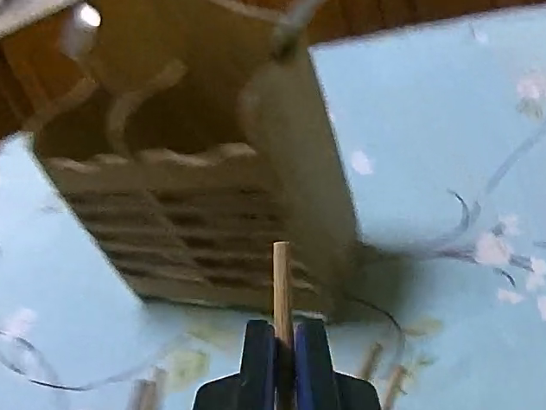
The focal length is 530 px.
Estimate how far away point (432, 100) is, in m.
0.382
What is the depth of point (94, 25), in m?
0.270
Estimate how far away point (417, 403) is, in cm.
21.6
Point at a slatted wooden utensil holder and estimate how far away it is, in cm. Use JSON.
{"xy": [182, 210], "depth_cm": 24.4}
